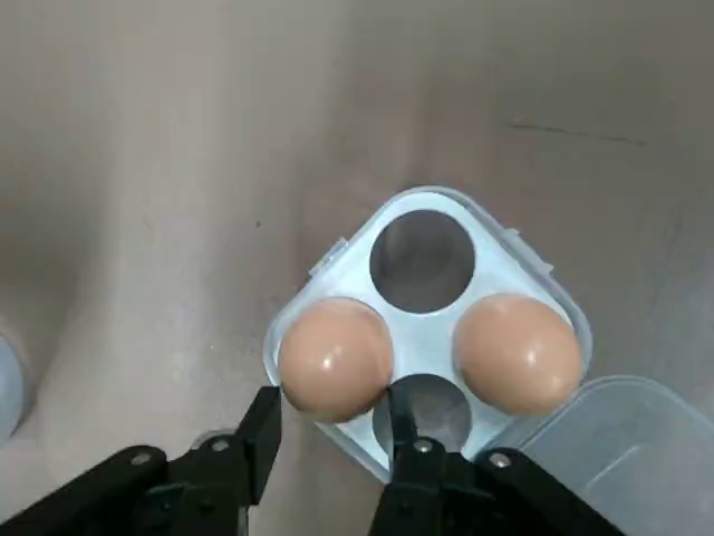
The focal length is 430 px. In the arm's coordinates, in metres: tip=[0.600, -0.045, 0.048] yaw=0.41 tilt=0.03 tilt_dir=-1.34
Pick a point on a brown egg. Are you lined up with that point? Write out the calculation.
Brown egg: at (336, 363)
Spot straight below the gripper: (336, 414)
Error right in the picture ~ 0.001 m
Error up in the picture ~ 0.023 m
Picture right, in the arm's axes = (cos(yaw), sin(yaw)) = (cos(0.41), sin(0.41)) = (0.917, 0.399)
Picture up, in the arm's axes = (-sin(yaw), cos(yaw)) = (-0.399, 0.917)
Move = error right * picture right + error up * picture up = 0.001 * (0.917, 0.399) + 0.023 * (-0.399, 0.917) = (-0.008, 0.021) m
Target = tip + move = (0.600, -0.045) + (-0.008, 0.021) = (0.592, -0.024) m
Distance to move = sqrt((-0.008)**2 + 0.021**2) = 0.022 m
Lined up (within 0.02 m)? 0.022 >= 0.02, so no
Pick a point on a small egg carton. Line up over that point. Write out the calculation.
Small egg carton: at (432, 254)
Spot straight below the gripper: (336, 414)
Error right in the picture ~ 0.039 m
Error up in the picture ~ 0.053 m
Picture right, in the arm's axes = (cos(yaw), sin(yaw)) = (cos(0.41), sin(0.41)) = (0.917, 0.399)
Picture up, in the arm's axes = (-sin(yaw), cos(yaw)) = (-0.399, 0.917)
Move = error right * picture right + error up * picture up = 0.039 * (0.917, 0.399) + 0.053 * (-0.399, 0.917) = (0.015, 0.064) m
Target = tip + move = (0.600, -0.045) + (0.015, 0.064) = (0.615, 0.019) m
Distance to move = sqrt(0.015**2 + 0.064**2) = 0.066 m
Lined up already (within 0.02 m)? 0.066 >= 0.02, so no
